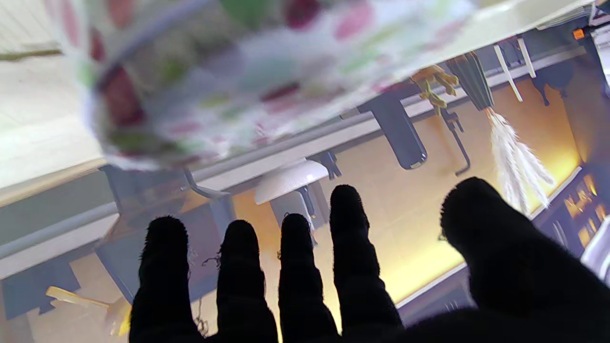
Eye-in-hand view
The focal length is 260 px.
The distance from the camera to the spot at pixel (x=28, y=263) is 36 centimeters.
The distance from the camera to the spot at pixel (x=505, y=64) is 80 centimeters.
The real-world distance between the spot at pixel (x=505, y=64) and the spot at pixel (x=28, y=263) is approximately 120 centimeters.
